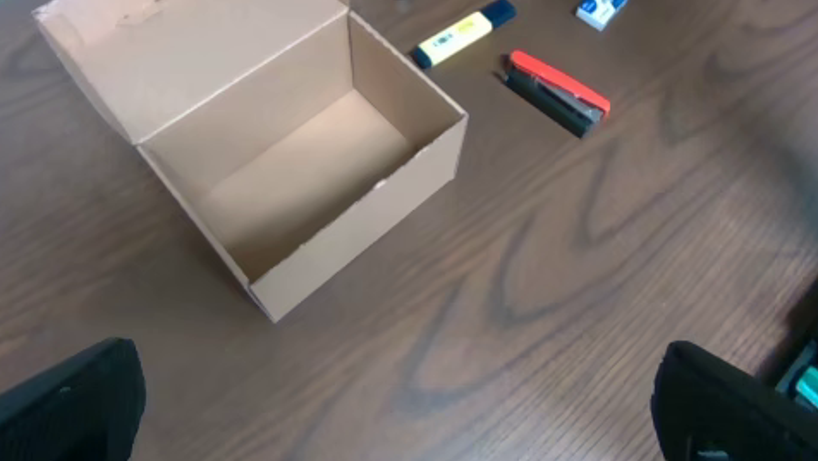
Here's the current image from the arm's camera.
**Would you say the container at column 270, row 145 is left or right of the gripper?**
Left for the container at column 270, row 145.

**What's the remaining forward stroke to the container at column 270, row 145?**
Around 15.1in to go.

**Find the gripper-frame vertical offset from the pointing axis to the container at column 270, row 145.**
Move 4.9in down.

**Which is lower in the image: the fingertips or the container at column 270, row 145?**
In the image, the fingertips appear lower than the container at column 270, row 145.

